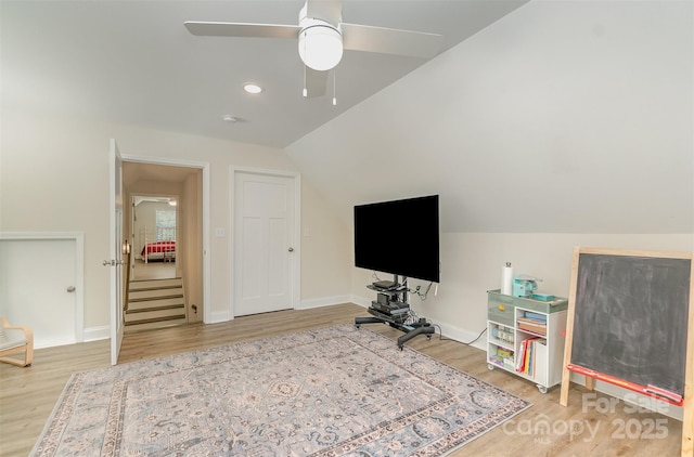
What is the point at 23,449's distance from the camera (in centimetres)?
170

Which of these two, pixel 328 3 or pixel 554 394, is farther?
pixel 554 394

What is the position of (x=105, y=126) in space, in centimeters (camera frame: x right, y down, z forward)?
(-257, -109, 340)

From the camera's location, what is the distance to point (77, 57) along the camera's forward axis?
2111mm

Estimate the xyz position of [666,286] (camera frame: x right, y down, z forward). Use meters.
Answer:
(1.88, 0.34, 1.88)

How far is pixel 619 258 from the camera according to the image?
2.07 meters

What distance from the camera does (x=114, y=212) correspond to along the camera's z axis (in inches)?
108

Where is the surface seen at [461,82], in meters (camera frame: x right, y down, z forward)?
(0.77, -0.98, 2.15)

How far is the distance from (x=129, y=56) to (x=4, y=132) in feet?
6.62

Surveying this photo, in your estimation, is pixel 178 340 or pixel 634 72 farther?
pixel 178 340

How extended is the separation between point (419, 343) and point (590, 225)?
1.82 metres

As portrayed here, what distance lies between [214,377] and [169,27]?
2.40 m

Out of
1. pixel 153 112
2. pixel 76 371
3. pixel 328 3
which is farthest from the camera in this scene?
pixel 153 112

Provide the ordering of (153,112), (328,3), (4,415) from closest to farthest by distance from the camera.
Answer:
(328,3), (4,415), (153,112)

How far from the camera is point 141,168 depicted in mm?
4891

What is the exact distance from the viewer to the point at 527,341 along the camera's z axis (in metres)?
2.40

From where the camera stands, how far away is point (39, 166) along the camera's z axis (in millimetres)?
3133

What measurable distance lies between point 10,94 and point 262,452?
348 cm

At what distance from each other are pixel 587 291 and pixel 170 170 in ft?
17.5

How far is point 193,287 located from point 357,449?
165 inches

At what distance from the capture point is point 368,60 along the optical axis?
6.98 ft

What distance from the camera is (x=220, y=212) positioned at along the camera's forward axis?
4.05m

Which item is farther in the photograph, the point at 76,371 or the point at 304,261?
the point at 304,261
